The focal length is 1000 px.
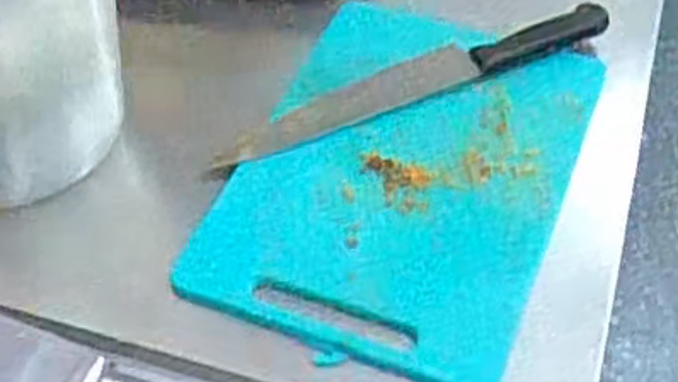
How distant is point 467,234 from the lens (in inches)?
28.93

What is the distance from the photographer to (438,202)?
2.481ft

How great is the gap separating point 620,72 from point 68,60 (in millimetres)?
459

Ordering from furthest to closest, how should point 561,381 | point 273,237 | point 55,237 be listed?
point 55,237 → point 273,237 → point 561,381

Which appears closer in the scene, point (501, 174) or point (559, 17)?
point (501, 174)

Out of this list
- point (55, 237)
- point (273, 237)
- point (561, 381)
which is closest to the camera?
point (561, 381)

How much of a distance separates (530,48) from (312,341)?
335 millimetres

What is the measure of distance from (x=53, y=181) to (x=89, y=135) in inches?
1.83

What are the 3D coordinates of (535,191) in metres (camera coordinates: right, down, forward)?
(0.149, 0.001, 0.763)

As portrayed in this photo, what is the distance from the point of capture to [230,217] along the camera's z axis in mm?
744

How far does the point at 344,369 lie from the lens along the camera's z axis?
0.681 meters

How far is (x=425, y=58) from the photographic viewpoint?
2.827 feet

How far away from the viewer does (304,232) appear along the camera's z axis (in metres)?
0.740

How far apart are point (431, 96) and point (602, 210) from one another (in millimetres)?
171

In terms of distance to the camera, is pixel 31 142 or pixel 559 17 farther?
pixel 559 17

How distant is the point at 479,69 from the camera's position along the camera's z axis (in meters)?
0.852

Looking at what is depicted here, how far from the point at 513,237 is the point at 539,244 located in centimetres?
1.9

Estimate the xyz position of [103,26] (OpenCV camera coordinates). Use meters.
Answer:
(-0.177, -0.123, 0.745)

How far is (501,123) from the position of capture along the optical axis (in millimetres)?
811

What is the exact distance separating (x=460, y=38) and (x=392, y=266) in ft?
0.797

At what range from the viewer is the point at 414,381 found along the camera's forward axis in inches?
26.44

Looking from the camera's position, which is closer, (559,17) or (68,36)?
(68,36)

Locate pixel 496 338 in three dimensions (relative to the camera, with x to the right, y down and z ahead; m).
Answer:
(0.107, 0.100, 0.681)
